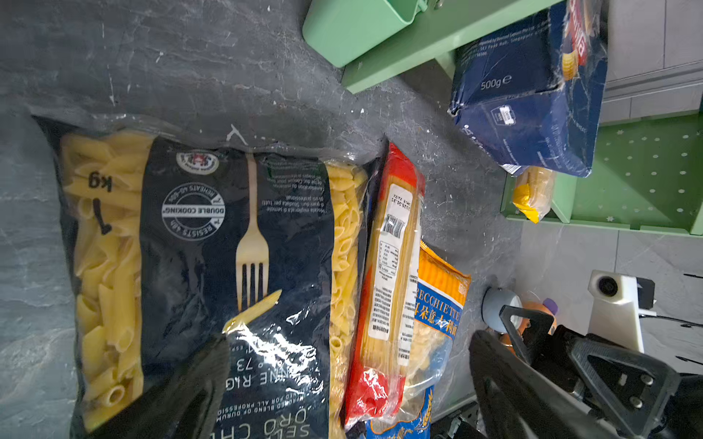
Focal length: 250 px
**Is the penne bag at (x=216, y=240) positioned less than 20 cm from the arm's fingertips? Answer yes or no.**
yes

